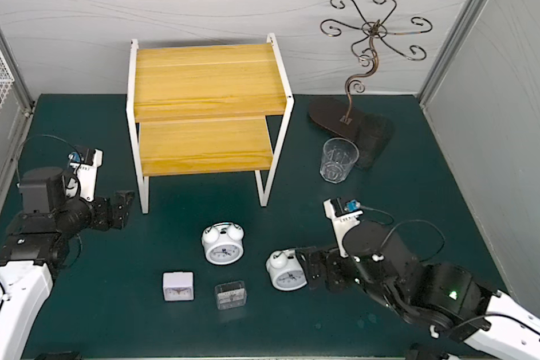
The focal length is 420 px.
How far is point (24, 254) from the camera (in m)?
0.556
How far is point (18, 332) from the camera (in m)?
0.482
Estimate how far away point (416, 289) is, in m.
0.542
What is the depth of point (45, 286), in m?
0.549
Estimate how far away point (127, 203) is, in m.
0.736
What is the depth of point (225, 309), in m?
0.847
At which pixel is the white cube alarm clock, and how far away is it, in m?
(178, 286), 0.837 m
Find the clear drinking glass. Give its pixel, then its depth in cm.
(339, 155), 106.6 cm
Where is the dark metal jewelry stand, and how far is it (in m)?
(369, 136), 1.001 m
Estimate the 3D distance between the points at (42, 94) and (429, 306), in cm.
112.2
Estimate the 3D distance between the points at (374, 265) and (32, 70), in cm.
100.5
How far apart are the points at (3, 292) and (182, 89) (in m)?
0.446
